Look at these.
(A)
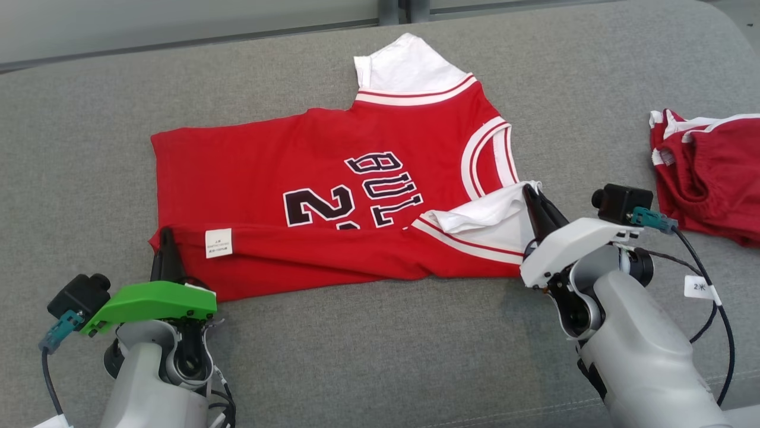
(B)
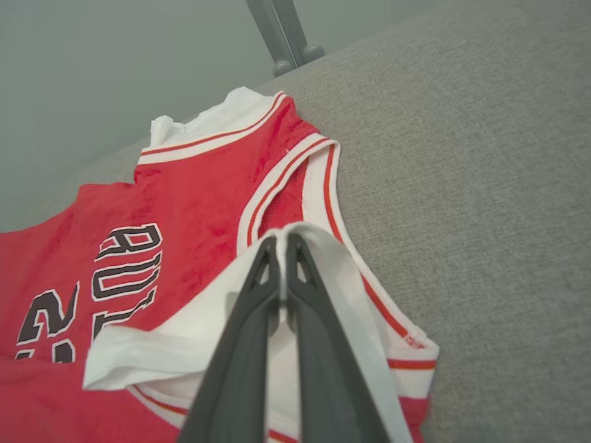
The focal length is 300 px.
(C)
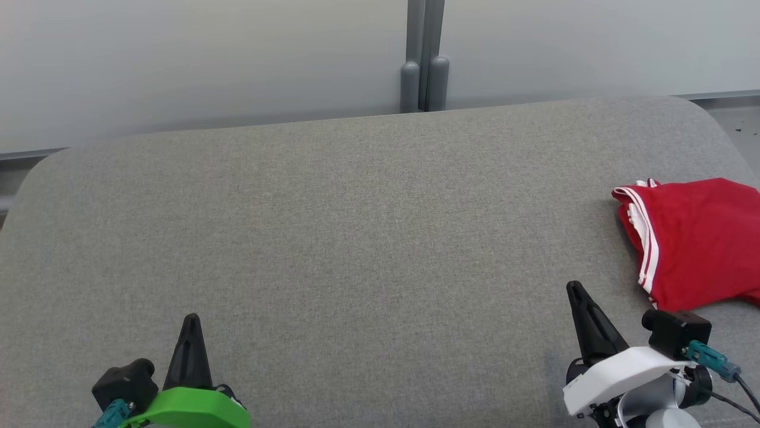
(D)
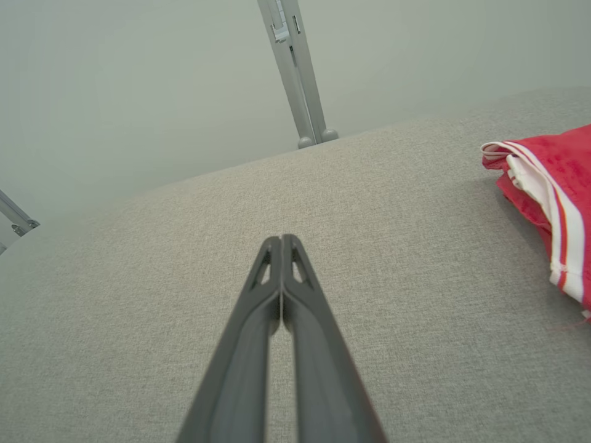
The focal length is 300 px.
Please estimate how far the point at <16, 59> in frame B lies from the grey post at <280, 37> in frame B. About 46.1 centimetres.
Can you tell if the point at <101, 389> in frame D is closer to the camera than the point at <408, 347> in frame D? No.
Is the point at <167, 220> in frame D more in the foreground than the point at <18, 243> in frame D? Yes.
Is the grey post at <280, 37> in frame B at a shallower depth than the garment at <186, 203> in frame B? No.
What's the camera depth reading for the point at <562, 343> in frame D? About 19.4 centimetres.
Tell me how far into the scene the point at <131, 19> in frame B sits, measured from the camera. About 45.0 centimetres.
